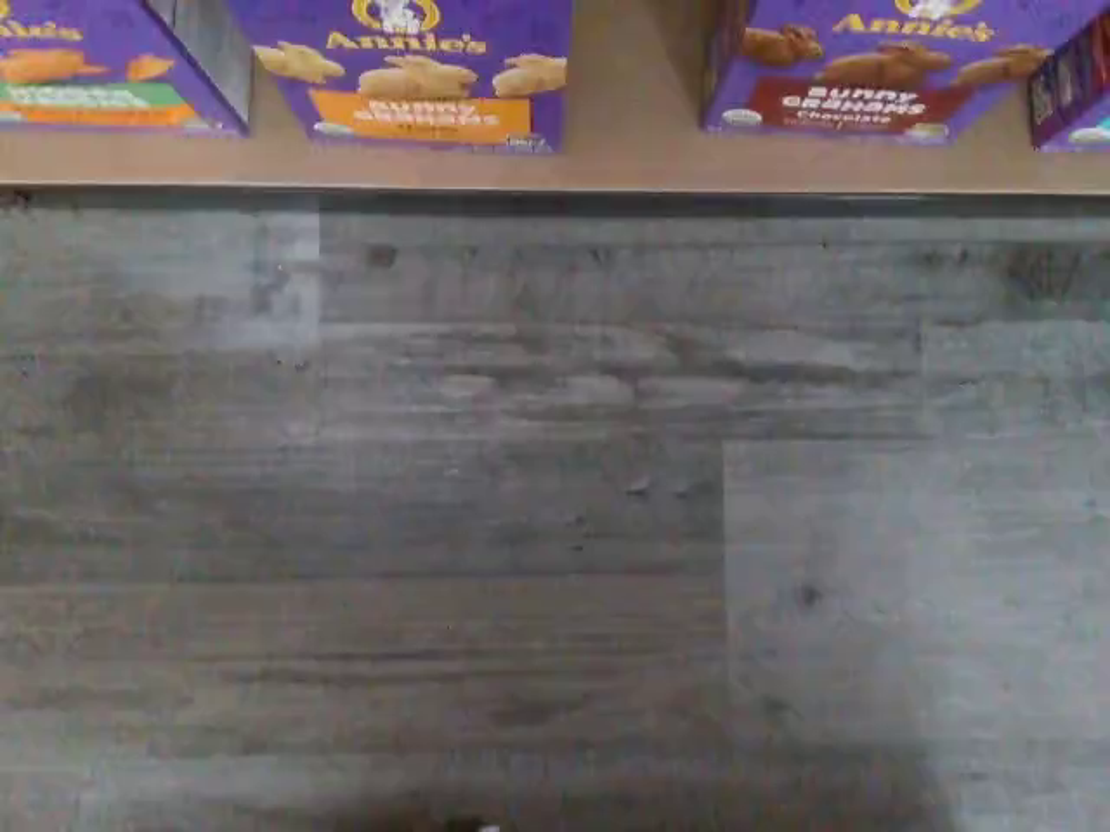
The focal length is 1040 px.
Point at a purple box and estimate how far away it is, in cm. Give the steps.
Pixel: (434, 73)
Opposite edges: (276, 76), (566, 76)
Apparent size = 566 − 276 = 290 px
Physical size ≈ 13.2 cm
Distance from the camera = focal length × physical size / apparent size = 1040 × 13.2 / 290 = 47.3 cm
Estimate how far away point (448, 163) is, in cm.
58.1
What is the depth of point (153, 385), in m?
0.636
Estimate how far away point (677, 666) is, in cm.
63.6
